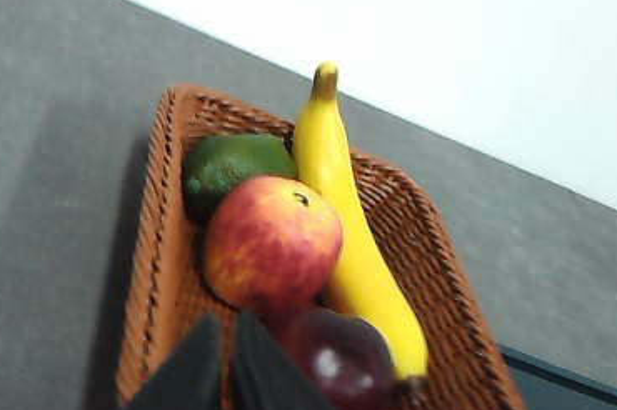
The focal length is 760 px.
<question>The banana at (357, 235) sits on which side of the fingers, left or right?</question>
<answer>right</answer>
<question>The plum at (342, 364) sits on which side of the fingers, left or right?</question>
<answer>right</answer>
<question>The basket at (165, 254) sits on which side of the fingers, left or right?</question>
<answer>left</answer>
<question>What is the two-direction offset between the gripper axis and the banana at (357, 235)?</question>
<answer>7.3 cm right; 12.3 cm down</answer>
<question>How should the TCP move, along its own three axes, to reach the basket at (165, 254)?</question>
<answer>2.8 cm left; 8.5 cm down; 18.8 cm forward</answer>
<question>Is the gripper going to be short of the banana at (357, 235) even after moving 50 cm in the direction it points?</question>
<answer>no</answer>
